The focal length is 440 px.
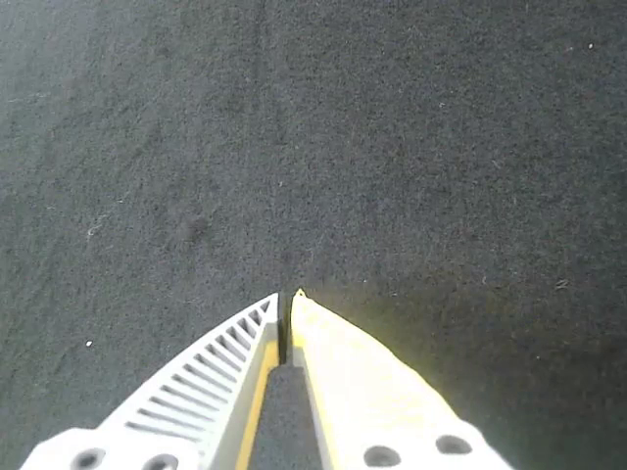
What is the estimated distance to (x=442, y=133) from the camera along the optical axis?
0.18m

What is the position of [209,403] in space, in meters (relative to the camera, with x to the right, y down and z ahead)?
(-0.018, 0.034, 0.088)

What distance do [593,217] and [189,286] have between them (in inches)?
6.15

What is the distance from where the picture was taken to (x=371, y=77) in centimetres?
20.2

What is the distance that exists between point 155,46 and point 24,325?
15.7 centimetres

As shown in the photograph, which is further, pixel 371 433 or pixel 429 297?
pixel 429 297

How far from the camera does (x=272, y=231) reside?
0.617 ft

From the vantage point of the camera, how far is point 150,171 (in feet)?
0.71

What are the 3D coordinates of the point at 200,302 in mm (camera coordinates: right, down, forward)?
(-43, 30, 186)

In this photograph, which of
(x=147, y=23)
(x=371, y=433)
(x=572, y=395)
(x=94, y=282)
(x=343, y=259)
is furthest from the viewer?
(x=147, y=23)

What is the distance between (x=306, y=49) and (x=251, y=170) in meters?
0.07

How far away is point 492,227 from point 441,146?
0.04 m

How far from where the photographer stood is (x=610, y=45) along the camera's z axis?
0.18 metres

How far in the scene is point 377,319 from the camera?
164 mm

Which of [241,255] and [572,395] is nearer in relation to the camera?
[572,395]

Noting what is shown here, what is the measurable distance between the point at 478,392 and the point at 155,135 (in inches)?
7.17

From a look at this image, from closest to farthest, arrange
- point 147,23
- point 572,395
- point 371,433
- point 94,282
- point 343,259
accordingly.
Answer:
point 371,433, point 572,395, point 343,259, point 94,282, point 147,23

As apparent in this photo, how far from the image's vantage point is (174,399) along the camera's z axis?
9.0cm

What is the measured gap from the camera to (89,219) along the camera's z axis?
21.6 cm

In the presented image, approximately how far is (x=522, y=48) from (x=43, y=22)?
0.28 m

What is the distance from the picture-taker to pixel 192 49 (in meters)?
0.24

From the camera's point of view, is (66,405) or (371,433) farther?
(66,405)

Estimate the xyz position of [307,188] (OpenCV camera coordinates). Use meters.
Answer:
(0.002, -0.018, 0.191)
